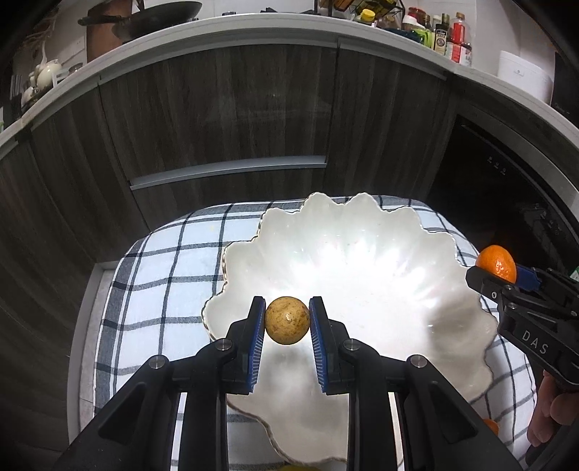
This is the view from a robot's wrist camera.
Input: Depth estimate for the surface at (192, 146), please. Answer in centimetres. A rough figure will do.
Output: approx. 49 cm
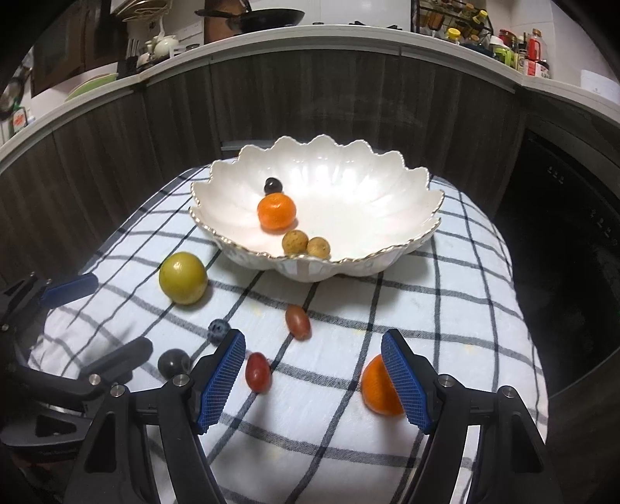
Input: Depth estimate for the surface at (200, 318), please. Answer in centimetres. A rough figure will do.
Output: approx. 20 cm
